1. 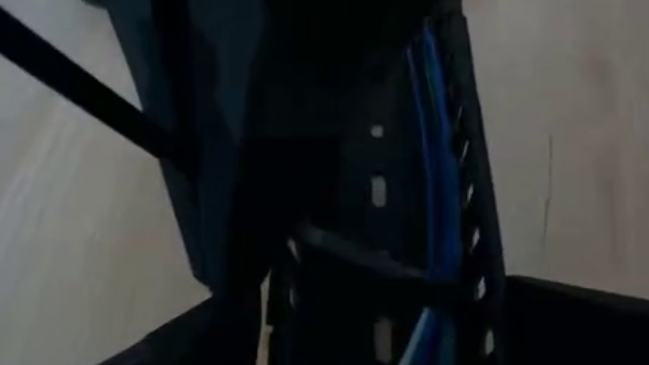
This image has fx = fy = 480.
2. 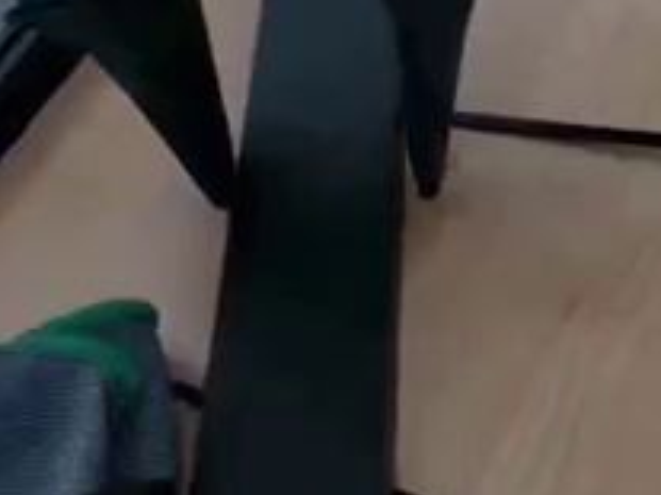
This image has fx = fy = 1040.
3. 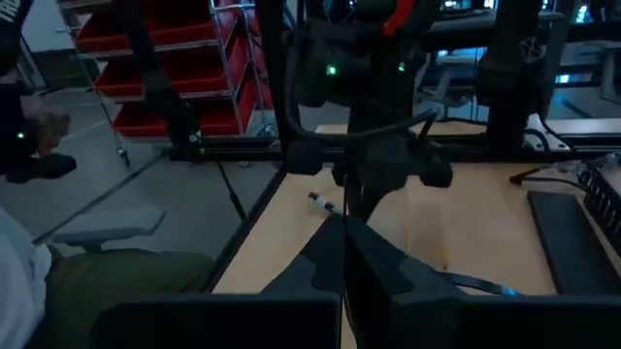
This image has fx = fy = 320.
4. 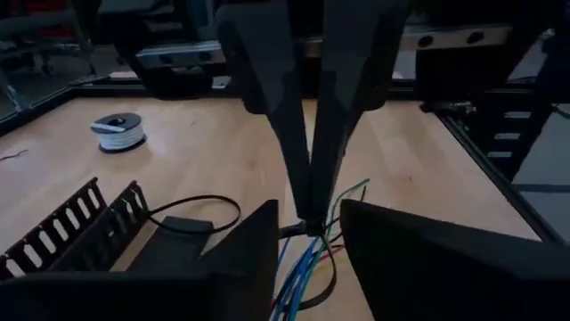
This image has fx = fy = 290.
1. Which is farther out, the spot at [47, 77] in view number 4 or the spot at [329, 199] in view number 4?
the spot at [47, 77] in view number 4
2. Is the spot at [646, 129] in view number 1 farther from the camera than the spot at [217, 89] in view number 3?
no
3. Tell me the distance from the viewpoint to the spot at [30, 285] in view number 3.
around 21.2 inches
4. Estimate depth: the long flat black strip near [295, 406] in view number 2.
around 10.4 inches
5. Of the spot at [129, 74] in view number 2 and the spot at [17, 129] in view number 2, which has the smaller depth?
the spot at [129, 74] in view number 2
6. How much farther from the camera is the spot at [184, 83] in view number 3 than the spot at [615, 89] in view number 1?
74.3 inches
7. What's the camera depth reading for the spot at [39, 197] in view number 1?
around 7.1 inches
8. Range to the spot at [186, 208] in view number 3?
around 73.0 inches
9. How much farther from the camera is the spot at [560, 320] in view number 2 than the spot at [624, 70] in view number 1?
3.2 inches
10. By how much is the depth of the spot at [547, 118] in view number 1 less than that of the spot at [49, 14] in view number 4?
110.0 inches
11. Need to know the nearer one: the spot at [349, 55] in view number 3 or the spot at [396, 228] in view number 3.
the spot at [349, 55] in view number 3
